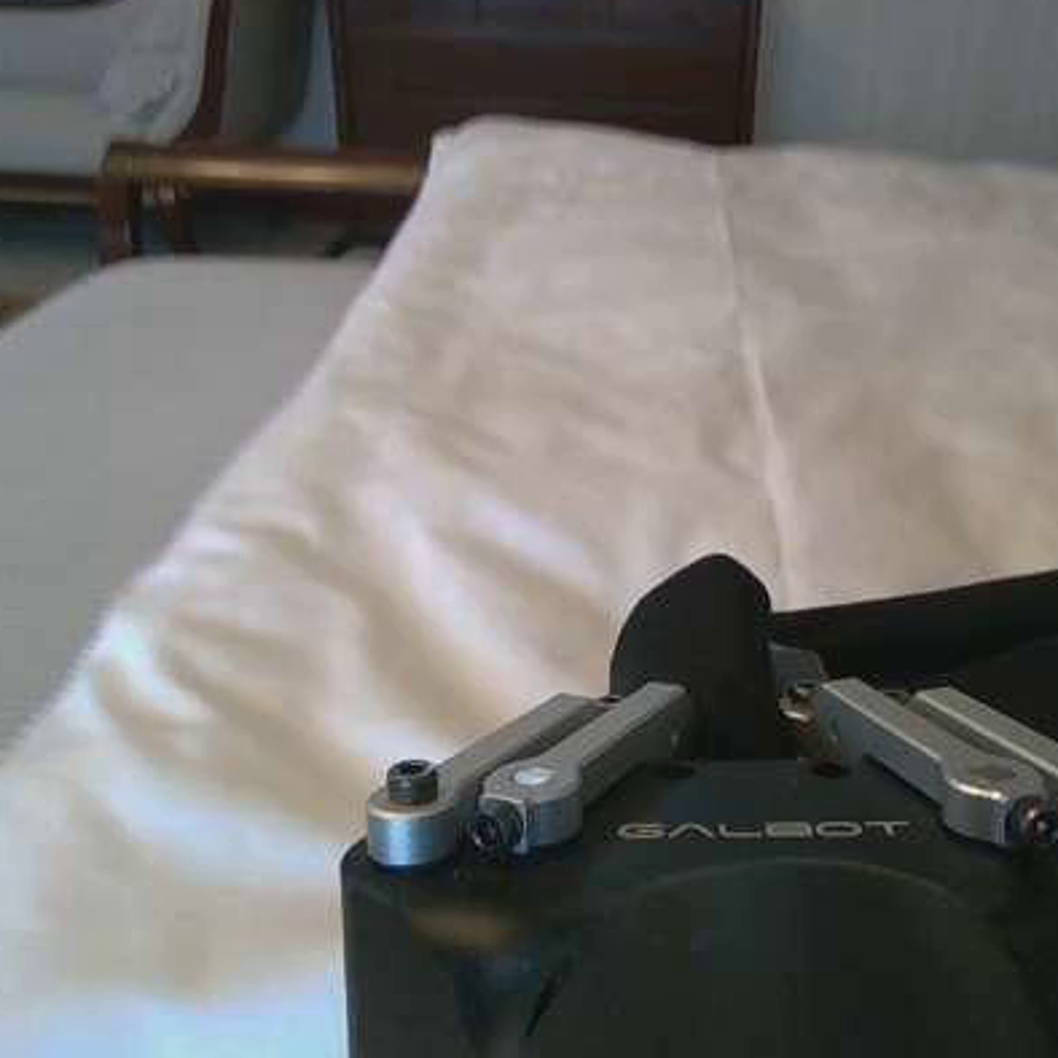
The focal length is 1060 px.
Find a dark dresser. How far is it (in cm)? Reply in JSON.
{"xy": [449, 25], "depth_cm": 277.4}
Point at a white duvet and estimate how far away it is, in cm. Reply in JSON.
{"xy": [624, 358], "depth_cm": 69.8}
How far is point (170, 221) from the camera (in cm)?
263.8
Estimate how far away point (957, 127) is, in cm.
339.7
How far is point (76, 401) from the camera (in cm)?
101.4
